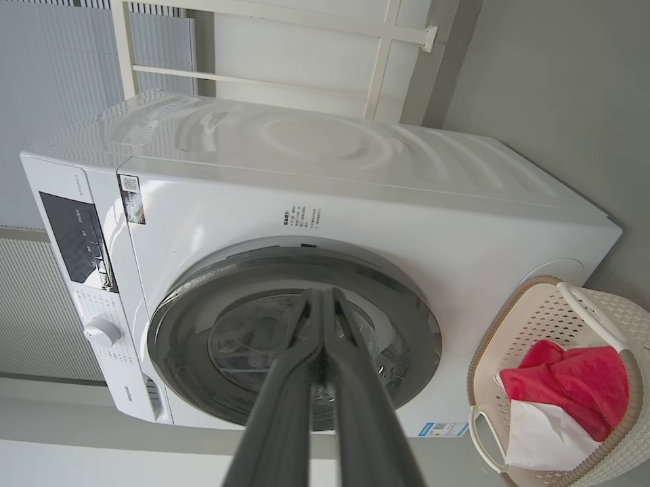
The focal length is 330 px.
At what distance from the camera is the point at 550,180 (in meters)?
0.638

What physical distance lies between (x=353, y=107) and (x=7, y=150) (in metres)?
1.451

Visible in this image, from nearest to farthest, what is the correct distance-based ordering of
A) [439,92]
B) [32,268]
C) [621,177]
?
[621,177] → [439,92] → [32,268]

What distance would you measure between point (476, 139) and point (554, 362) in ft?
1.762

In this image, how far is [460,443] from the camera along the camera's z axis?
0.736m

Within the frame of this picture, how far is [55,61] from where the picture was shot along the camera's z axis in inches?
47.05

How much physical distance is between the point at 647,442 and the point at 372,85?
121.0 cm

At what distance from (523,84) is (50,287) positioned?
7.079 ft

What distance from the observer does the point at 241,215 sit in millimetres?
449

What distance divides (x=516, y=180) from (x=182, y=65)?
3.959 ft

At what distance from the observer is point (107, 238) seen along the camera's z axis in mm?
463

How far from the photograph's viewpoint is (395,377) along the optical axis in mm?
567

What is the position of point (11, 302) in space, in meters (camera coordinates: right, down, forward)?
(-1.710, 0.318, 1.669)

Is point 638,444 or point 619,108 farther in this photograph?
point 619,108

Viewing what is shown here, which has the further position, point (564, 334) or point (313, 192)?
point (564, 334)

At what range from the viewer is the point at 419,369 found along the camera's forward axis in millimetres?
548

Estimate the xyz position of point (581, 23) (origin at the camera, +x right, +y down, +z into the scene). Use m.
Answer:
(0.482, -0.415, 0.650)

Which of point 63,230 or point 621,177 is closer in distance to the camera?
point 63,230

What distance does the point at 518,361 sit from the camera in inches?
22.20

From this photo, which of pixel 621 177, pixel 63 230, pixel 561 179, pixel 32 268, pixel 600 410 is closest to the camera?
pixel 600 410

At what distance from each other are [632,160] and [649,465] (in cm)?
42.8

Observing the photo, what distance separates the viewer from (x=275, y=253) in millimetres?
442

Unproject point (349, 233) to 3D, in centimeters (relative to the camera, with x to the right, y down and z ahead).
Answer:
(3.2, -1.3, 46.2)
